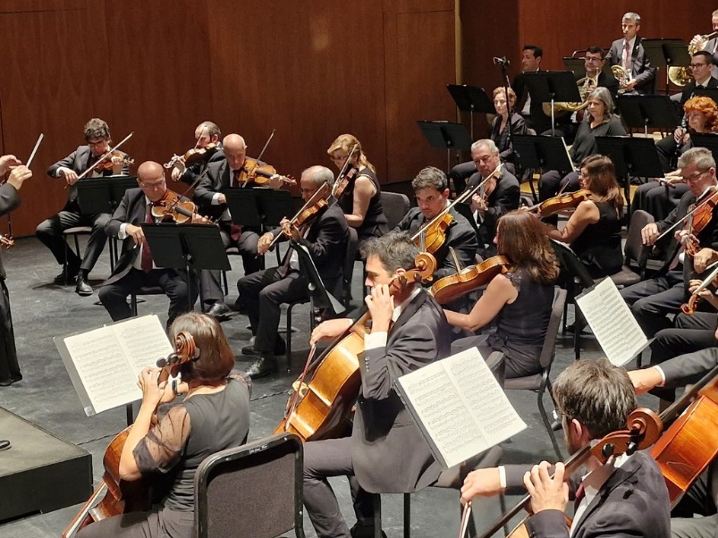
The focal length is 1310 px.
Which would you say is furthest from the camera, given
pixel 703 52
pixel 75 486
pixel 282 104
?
pixel 282 104

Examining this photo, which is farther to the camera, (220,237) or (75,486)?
(220,237)

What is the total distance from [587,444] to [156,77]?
9.85 m

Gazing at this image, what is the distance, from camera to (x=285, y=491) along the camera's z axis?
419 cm

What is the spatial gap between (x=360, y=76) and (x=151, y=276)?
6290mm

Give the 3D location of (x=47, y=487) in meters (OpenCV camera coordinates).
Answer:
(-1.34, 0.94, 5.67)

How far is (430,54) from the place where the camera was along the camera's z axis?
1438 centimetres

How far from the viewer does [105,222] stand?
8669 millimetres

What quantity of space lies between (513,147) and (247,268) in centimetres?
261

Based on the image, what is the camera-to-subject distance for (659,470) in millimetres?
3311

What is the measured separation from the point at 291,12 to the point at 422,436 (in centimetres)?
934

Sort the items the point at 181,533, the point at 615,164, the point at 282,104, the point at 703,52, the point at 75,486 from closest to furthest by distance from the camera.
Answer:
the point at 181,533
the point at 75,486
the point at 615,164
the point at 703,52
the point at 282,104

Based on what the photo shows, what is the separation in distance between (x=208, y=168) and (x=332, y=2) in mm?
4553

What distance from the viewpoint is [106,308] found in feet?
27.2

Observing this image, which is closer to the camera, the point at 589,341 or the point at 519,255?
the point at 519,255

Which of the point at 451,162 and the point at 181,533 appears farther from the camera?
the point at 451,162

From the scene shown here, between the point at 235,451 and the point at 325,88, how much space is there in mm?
9997

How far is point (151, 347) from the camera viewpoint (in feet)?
15.8

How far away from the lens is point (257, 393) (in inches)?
287

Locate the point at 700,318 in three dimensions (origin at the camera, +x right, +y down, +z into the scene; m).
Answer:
(1.70, 0.25, 6.57)

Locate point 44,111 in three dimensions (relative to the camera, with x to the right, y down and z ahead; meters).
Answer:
(-2.86, -1.43, 11.84)

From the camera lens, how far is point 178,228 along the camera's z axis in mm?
7319

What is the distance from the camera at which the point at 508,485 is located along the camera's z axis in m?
3.98
